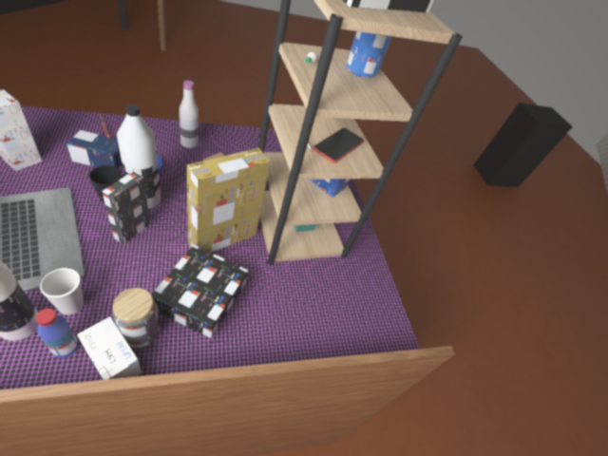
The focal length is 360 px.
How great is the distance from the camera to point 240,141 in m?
1.388

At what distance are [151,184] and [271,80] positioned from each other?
44.4 centimetres

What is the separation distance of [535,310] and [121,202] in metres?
2.517

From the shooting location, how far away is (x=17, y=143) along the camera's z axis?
1.014 meters

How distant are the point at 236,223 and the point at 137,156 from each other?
0.305 m

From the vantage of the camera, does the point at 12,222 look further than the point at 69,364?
Yes

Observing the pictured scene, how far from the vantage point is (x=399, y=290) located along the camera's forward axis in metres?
2.200

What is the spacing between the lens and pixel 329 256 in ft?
3.634

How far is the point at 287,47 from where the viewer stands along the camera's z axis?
32.78 inches

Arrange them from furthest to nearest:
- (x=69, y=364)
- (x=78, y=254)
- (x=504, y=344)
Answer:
(x=504, y=344) > (x=78, y=254) > (x=69, y=364)

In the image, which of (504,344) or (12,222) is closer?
(12,222)

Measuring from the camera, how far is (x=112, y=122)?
129.2 cm

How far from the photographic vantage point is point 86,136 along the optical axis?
1119 mm

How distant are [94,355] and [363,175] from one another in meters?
0.691

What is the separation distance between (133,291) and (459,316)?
1.961 m

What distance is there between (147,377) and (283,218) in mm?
446

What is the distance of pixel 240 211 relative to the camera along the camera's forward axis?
0.967 meters

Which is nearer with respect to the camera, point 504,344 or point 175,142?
point 175,142

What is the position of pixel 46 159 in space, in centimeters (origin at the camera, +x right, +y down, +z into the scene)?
(-79.6, -21.3, 111.1)

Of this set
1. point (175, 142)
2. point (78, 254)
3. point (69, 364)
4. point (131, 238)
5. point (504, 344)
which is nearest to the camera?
point (69, 364)

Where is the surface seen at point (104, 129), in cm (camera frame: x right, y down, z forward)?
(-69.1, -34.0, 124.3)

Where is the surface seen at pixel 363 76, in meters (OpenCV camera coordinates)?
(0.134, -0.342, 0.811)

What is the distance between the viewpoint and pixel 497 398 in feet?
6.165
